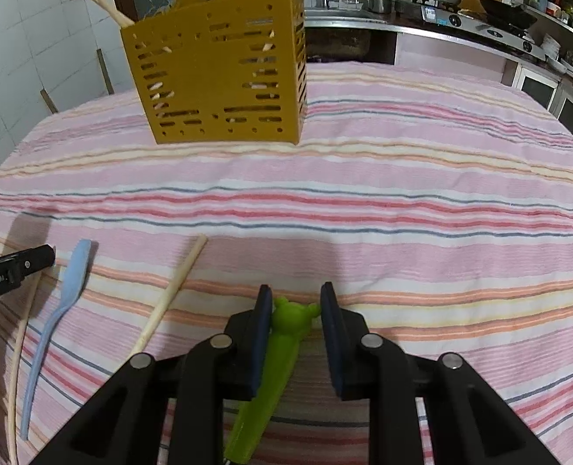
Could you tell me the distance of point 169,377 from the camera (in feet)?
0.216

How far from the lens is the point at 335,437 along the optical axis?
91 millimetres

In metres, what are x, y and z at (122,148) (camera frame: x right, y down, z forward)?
(-0.181, -0.090, 0.245)

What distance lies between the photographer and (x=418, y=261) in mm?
139

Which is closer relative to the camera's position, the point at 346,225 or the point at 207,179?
the point at 346,225

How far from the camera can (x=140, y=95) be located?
0.663 ft

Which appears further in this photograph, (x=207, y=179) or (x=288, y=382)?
(x=207, y=179)

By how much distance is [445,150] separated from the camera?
19.5 cm

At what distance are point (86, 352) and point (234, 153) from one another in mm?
187

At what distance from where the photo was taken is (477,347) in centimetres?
10.4

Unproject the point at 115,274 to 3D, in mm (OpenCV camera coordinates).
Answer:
(-113, 29, 151)

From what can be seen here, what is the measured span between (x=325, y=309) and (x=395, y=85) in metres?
0.293

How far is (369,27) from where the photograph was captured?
0.669 metres

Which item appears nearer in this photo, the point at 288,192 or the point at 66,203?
the point at 288,192

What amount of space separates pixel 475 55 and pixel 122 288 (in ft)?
4.143

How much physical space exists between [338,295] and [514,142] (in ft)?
0.862

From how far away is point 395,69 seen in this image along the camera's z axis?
30.1 centimetres

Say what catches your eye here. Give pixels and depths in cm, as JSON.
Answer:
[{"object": "green bear-headed utensil handle", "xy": [280, 348], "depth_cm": 10.4}, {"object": "striped tablecloth", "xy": [424, 205], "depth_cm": 16.2}]
